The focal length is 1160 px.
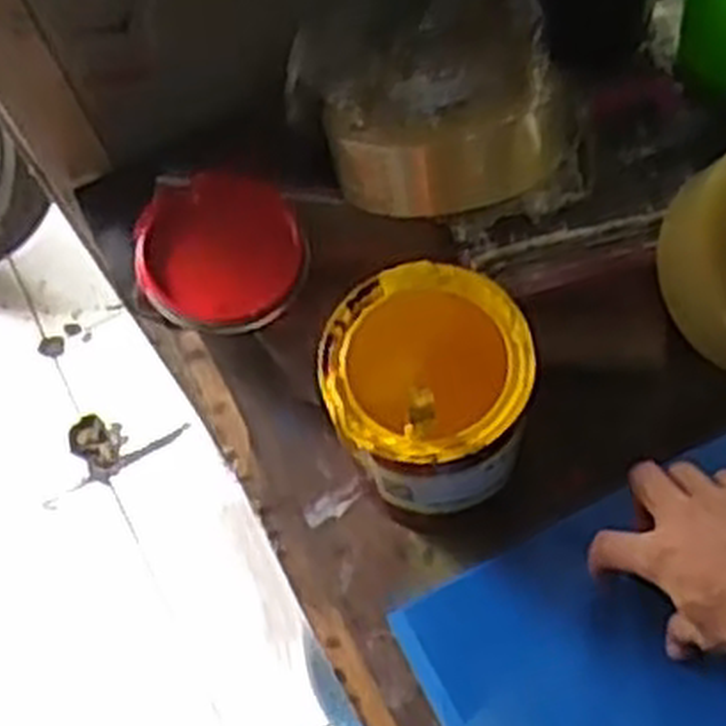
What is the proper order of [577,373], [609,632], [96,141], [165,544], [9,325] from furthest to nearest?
[9,325]
[165,544]
[96,141]
[577,373]
[609,632]

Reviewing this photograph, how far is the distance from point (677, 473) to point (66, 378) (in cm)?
106.0

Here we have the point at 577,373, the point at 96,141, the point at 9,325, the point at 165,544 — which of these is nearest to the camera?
the point at 577,373

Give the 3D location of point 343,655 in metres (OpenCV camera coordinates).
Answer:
(-0.012, 0.175, 0.683)

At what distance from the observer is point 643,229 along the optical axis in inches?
28.10

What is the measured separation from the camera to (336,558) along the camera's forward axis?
2.306ft

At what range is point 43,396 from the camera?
150.3 centimetres

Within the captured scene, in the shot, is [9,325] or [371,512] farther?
[9,325]

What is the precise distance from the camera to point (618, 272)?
70.6 centimetres

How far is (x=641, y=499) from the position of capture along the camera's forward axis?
59.2cm

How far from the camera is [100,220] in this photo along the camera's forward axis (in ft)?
2.697

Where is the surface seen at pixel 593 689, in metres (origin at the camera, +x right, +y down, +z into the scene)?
(0.127, 0.181, 0.618)

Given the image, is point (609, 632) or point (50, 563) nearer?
point (609, 632)

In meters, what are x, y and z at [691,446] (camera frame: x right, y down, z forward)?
(0.205, 0.051, 0.705)

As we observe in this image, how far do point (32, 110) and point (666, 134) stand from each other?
39.8cm

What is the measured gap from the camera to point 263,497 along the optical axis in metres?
0.724

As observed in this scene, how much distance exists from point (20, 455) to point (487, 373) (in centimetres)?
100.1

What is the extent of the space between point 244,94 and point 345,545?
300mm

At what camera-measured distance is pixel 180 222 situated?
0.724m

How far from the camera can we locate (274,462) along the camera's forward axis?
28.83 inches

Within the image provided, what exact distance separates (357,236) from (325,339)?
138 millimetres

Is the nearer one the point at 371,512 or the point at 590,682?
the point at 590,682

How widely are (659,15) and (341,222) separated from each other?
0.284 m
